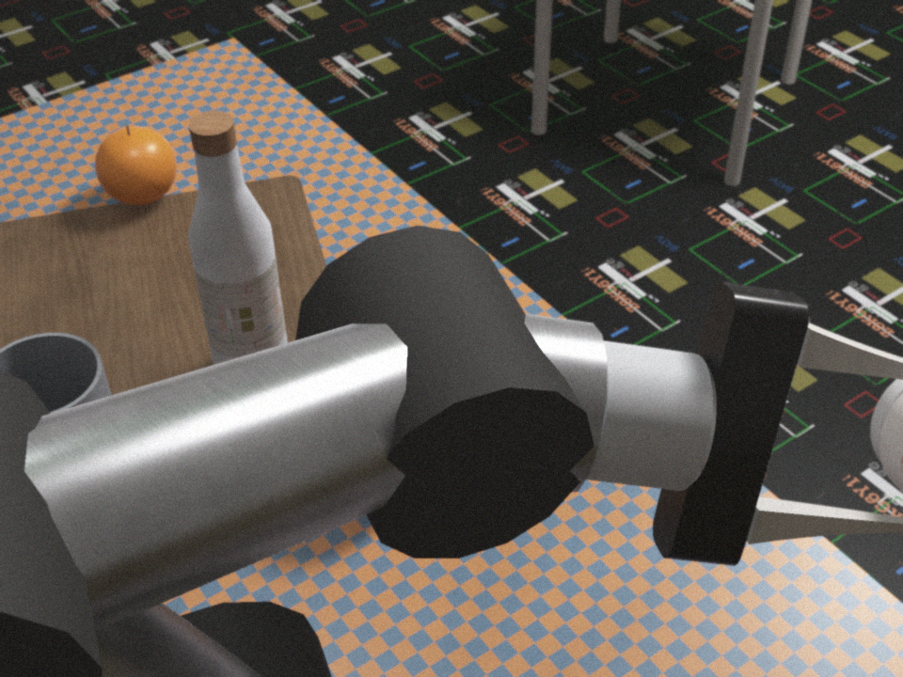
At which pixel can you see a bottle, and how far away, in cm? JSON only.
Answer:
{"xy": [231, 248], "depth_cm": 86.8}

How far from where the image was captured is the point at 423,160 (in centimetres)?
229.1

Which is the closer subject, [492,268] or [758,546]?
[492,268]

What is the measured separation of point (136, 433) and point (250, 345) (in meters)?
0.48

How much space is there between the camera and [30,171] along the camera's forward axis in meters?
1.19

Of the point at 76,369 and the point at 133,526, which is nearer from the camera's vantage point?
the point at 133,526

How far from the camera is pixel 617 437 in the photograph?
566mm

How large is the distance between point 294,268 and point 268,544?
611 millimetres

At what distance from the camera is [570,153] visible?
2.30m

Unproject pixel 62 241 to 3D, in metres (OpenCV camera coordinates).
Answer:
(-0.349, -0.087, 1.108)

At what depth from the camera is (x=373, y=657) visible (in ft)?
2.60

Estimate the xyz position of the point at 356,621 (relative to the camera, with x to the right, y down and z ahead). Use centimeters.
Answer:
(-6.2, 18.6, 81.2)

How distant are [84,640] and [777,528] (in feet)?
1.19

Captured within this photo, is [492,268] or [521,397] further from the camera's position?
[492,268]

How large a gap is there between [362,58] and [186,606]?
1895 mm

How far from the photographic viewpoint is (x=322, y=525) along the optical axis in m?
0.51

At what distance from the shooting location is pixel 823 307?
198.0cm

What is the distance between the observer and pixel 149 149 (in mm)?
1105
